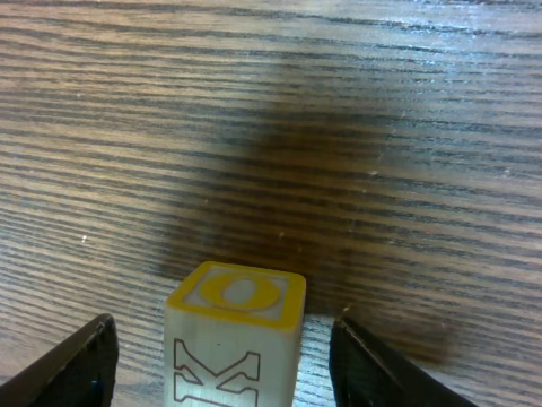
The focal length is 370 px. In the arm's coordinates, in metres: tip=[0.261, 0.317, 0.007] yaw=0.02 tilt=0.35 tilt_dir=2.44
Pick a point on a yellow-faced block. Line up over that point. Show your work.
Yellow-faced block: pixel (233, 309)
Where the gripper would land: (220, 336)
Offset right in the image ≈ 0.005 m
Offset up in the image ≈ 0.014 m
Image right, in the arm's axes = (cos(yaw), sin(yaw)) = (cos(0.02), sin(0.02)) = (1.000, 0.020)
Image up, in the arm's axes = (-sin(yaw), cos(yaw)) = (-0.020, 1.000)
Move = offset right × image right + offset up × image up = 0.005 × (1.000, 0.020) + 0.014 × (-0.020, 1.000) = (0.005, 0.014) m
New position = tip + move = (0.261, 0.317) + (0.005, 0.014) = (0.266, 0.331) m
Distance to move = √(0.005² + 0.014²) = 0.015 m
Lined up already (within 0.02 m)? 0.015 < 0.02, so yes
